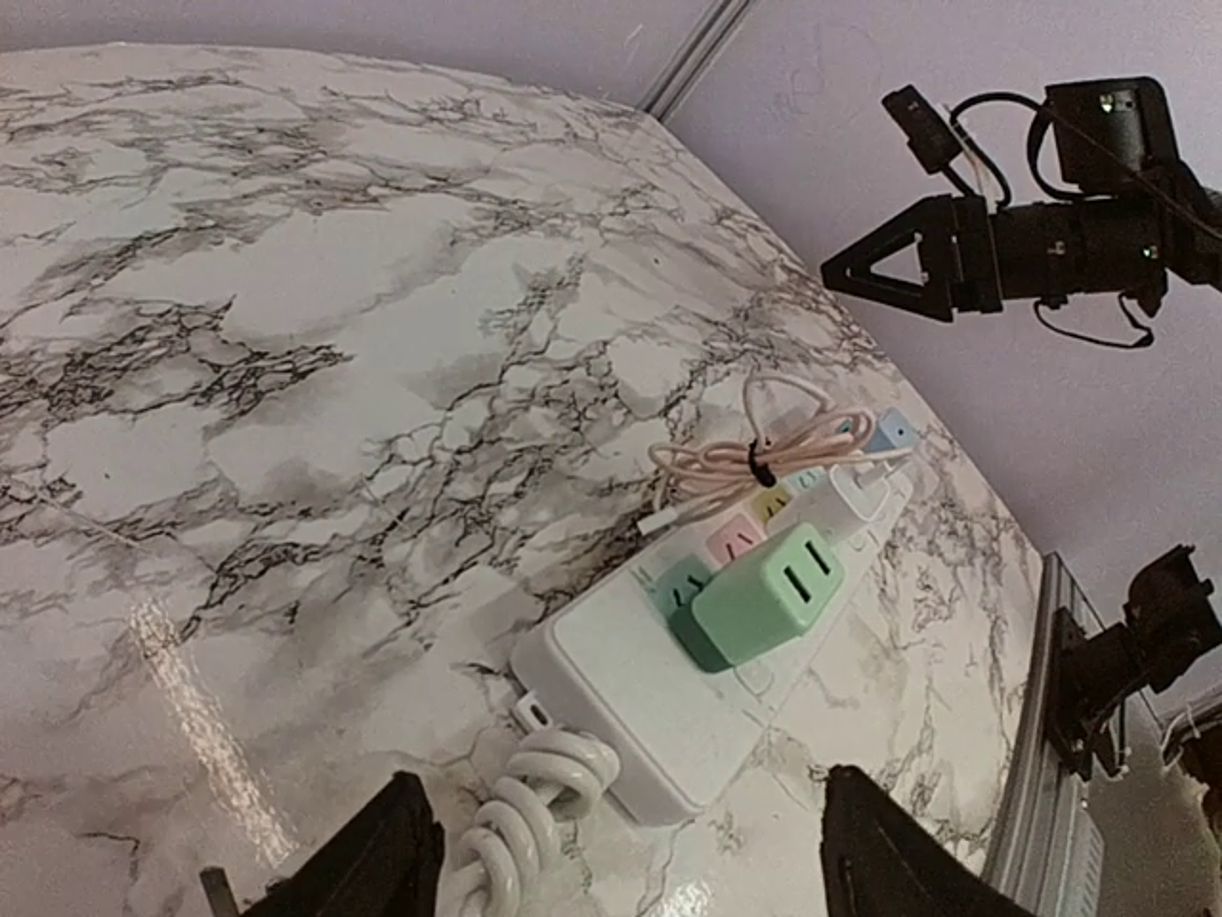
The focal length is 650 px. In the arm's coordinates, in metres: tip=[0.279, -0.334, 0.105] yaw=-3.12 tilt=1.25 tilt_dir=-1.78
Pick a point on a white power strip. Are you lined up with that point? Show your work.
White power strip: pixel (604, 667)
Spot straight below the gripper: (466, 855)
Offset right in the image: about 0.035 m
Offset up in the image: about 0.060 m
Image right, in the arm's axes = (cos(yaw), sin(yaw)) = (cos(-3.12), sin(-3.12)) = (-1.000, -0.022)
Image up, in the arm's axes = (-sin(yaw), cos(yaw)) = (0.022, -1.000)
Move = offset right * image right + offset up * image up = 0.035 * (-1.000, -0.022) + 0.060 * (0.022, -1.000) = (-0.034, -0.061) m
Goal = tip + move = (0.279, -0.334) + (-0.034, -0.061) = (0.245, -0.395) m
Length of the move = sqrt((-0.034)^2 + (-0.061)^2) = 0.070 m
Lined up (within 0.02 m)? 0.070 >= 0.02, so no
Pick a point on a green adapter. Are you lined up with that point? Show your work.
Green adapter: pixel (770, 597)
Spot straight below the gripper: (466, 855)
Offset right in the image: about 0.066 m
Offset up in the image: about 0.073 m
Image right, in the arm's axes = (cos(yaw), sin(yaw)) = (cos(-3.12), sin(-3.12)) = (-1.000, -0.022)
Image up, in the arm's axes = (-sin(yaw), cos(yaw)) = (0.022, -1.000)
Move = offset right * image right + offset up * image up = 0.066 * (-1.000, -0.022) + 0.073 * (0.022, -1.000) = (-0.064, -0.074) m
Goal = tip + move = (0.279, -0.334) + (-0.064, -0.074) = (0.215, -0.408) m
Length of the move = sqrt((-0.064)^2 + (-0.074)^2) = 0.098 m
Lined up (within 0.02 m)? 0.098 >= 0.02, so no
